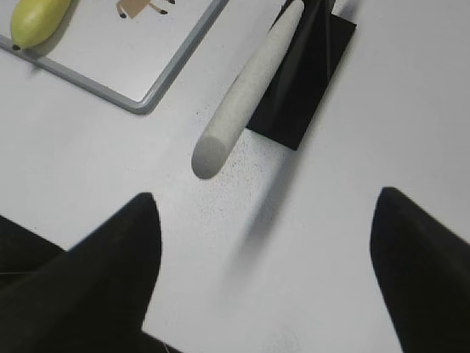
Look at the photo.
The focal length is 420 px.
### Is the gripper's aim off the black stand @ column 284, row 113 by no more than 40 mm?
no

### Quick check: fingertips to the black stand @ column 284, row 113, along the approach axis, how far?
That'd be 10.2 in.

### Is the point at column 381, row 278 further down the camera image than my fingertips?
Yes.

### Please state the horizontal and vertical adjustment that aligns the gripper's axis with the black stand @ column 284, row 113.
It's 0.7 in right and 2.6 in down in the gripper's frame.

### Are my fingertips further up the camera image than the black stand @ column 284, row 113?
No.

